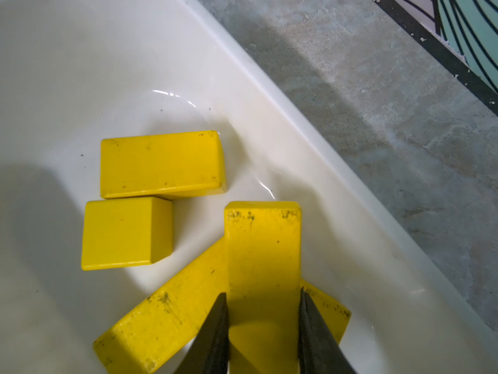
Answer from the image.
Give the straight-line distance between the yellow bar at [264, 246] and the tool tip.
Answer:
about 3.2 centimeters
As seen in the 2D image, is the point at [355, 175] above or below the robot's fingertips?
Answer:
above
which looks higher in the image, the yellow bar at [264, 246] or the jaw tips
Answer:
the yellow bar at [264, 246]
